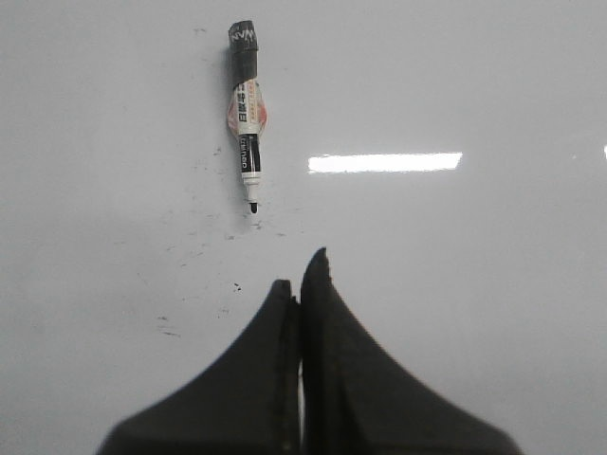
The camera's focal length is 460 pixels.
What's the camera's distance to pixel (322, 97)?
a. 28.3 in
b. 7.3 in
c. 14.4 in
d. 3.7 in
c.
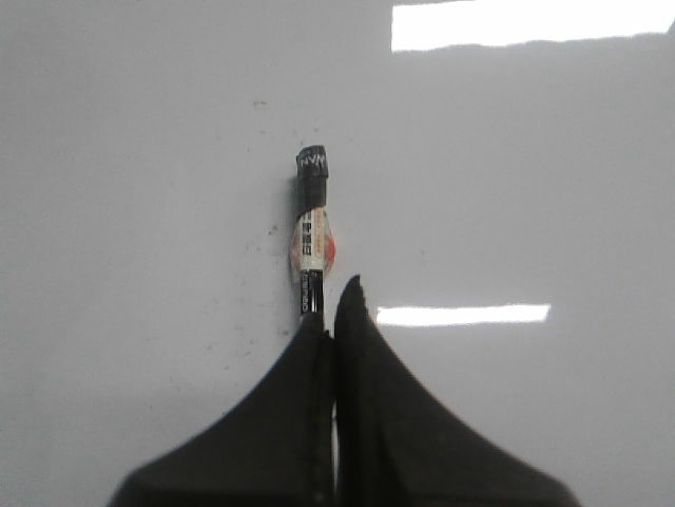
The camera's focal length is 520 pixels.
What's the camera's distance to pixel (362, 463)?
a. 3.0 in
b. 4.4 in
a.
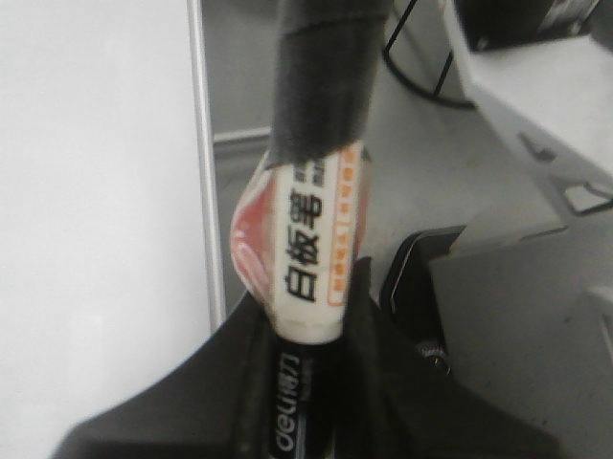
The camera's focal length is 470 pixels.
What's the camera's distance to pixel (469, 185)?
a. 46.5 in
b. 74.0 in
a.
